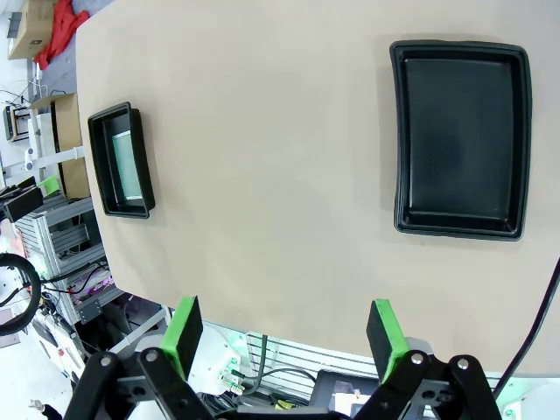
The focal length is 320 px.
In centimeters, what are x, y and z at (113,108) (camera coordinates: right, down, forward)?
(-26.5, -17.7, 43.1)

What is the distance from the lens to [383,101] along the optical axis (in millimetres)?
299

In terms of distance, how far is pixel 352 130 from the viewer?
12.77 inches

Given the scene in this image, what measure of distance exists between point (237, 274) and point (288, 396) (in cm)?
46.2

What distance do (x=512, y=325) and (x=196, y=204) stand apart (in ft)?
1.54

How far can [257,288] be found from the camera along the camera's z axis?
0.45m

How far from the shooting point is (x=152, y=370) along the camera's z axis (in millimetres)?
79

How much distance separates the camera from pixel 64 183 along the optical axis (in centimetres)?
161.2

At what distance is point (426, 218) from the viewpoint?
0.30 m

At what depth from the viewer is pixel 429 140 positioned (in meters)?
0.29

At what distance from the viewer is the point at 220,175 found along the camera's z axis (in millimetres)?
419

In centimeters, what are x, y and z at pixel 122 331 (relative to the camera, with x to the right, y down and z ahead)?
(-120.5, 87.0, 210.4)

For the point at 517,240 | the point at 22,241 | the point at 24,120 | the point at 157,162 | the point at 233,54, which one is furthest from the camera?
the point at 24,120

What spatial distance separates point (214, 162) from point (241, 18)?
7.71 inches

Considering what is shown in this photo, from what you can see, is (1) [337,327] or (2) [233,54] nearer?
(2) [233,54]

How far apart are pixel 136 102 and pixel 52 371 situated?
3.39 m

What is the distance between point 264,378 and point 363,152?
635 mm

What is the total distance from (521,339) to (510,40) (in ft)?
1.16

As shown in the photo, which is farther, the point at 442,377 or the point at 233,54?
the point at 233,54

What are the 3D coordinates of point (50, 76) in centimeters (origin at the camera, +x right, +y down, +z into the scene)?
(-196.7, -122.2, 197.2)

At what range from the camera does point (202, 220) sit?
1.508 ft

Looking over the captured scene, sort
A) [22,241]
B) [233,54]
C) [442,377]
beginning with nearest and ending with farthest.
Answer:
[442,377] → [233,54] → [22,241]

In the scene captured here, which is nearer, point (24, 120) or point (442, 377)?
point (442, 377)
